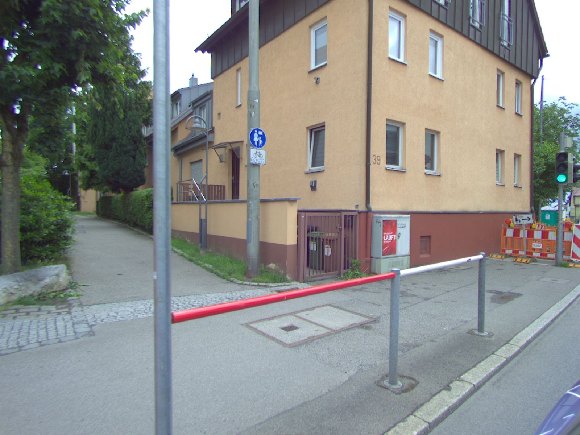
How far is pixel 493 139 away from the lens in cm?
1262

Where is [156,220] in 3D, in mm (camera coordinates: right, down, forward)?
(-4773, 104, 12825)

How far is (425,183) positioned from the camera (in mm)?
10122

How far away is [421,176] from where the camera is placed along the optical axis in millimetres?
10009

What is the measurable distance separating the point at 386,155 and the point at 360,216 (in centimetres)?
176

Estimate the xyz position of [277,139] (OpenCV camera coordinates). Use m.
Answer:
(-0.41, -2.39, 11.44)

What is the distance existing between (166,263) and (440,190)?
787 centimetres

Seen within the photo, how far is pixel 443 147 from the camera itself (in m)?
10.6

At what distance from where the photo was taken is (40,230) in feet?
23.7

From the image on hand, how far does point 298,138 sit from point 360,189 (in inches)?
113

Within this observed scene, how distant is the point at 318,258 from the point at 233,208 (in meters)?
2.48

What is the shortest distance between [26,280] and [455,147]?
11037 mm

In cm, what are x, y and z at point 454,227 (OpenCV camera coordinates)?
(502, 29, 1100)

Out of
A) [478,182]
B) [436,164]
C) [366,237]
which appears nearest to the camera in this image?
[366,237]

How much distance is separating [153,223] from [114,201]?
24.5 ft

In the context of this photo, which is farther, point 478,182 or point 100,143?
point 100,143

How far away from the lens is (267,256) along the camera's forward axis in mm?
8008

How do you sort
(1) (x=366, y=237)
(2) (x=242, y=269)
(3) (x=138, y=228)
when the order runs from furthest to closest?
(3) (x=138, y=228) → (1) (x=366, y=237) → (2) (x=242, y=269)

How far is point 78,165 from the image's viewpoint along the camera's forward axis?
773 inches

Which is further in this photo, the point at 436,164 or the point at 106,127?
the point at 106,127

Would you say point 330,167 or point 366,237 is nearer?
point 366,237

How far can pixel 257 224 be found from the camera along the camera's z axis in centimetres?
825

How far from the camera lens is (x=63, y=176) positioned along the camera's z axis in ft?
131
